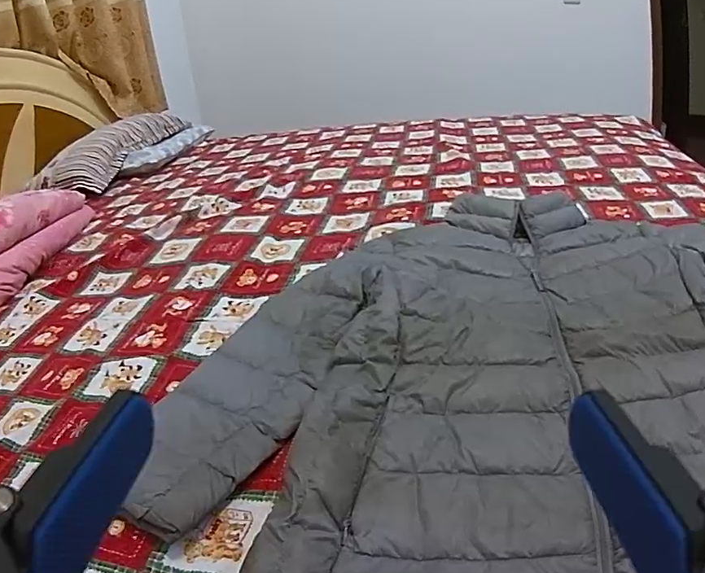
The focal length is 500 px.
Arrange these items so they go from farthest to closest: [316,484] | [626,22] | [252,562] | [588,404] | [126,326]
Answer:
[626,22], [126,326], [316,484], [252,562], [588,404]

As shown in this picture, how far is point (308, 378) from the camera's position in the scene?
1.586 ft

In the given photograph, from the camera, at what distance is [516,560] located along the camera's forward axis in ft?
0.927

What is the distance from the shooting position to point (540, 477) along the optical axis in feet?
1.107

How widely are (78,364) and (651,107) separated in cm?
265.9

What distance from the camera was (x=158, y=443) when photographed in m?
0.405

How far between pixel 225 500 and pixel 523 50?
2.385 metres

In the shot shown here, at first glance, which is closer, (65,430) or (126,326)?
(65,430)

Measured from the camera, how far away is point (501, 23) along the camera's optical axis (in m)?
2.082

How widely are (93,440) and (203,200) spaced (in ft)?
3.468

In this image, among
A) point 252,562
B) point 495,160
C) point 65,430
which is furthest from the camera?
point 495,160

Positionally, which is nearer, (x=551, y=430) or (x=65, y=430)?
(x=551, y=430)

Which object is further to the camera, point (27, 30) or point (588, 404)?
point (27, 30)

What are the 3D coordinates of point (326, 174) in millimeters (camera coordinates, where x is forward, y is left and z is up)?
(1110, 60, 253)

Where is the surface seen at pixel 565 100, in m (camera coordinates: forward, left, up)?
(2.208, -1.070, 0.917)

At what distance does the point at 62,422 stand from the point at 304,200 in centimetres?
66.7

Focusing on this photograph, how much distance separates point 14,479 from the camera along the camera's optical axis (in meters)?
0.376

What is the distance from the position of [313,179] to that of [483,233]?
520 millimetres

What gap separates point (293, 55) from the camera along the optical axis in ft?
7.697

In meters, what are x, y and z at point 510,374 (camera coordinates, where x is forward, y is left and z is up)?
(0.431, -0.142, -0.081)

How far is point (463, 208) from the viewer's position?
2.389ft

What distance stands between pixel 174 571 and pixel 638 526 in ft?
1.140

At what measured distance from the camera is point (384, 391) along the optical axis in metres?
0.437
